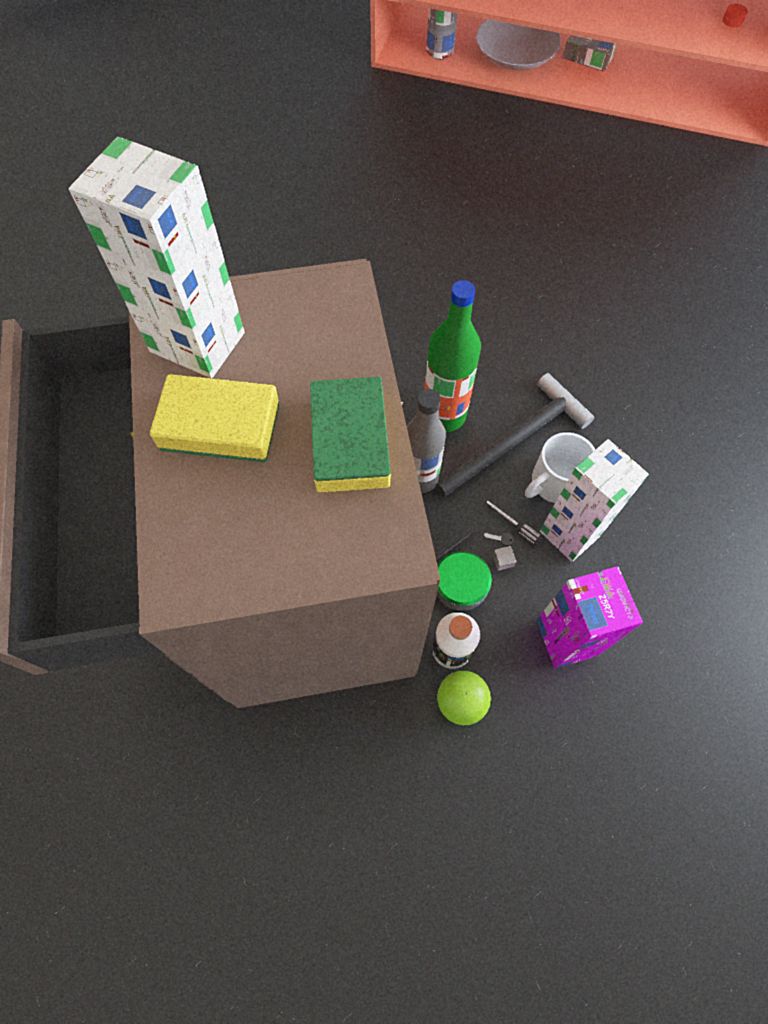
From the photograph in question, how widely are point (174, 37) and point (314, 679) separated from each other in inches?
60.66

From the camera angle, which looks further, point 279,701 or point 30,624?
point 279,701

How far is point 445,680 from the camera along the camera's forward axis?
3.084ft

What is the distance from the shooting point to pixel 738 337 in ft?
4.062

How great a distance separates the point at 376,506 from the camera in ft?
2.046

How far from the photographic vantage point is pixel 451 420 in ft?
3.684

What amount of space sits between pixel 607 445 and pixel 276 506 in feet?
1.592

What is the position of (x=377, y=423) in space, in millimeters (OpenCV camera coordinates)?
(-6, -81, 626)

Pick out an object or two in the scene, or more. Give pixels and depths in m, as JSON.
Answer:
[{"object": "bottle", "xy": [427, 439], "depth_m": 0.966}, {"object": "can", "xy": [463, 581], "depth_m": 1.011}]

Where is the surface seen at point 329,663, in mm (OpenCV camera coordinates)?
(-65, 179, 809)

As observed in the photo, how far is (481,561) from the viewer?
102.4 centimetres

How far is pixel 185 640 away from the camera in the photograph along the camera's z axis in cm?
61.5

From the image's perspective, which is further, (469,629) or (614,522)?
(614,522)

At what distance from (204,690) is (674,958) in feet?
2.296

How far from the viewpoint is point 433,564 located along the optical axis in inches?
23.66

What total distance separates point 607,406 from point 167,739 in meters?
0.879

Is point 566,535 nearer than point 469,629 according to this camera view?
No

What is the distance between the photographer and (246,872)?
0.886m
